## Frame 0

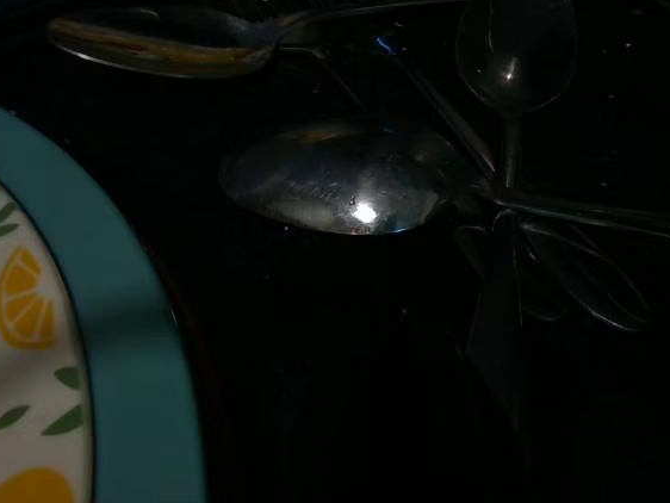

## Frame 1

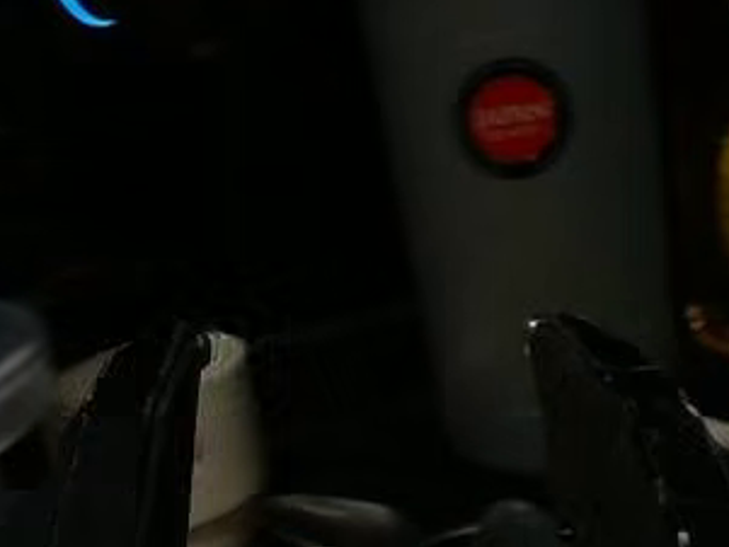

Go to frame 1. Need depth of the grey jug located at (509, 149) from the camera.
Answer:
I'd estimate 385 millimetres.
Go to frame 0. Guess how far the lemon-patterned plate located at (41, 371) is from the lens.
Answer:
81 millimetres.
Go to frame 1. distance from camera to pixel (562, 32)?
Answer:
I'd say 375 millimetres.
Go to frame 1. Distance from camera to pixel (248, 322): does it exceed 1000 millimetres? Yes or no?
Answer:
No.
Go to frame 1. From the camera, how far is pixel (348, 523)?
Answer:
398 millimetres, roughly.
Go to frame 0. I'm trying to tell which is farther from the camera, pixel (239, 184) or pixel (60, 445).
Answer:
pixel (239, 184)
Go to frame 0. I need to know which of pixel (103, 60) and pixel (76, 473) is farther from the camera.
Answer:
Looks like pixel (103, 60).
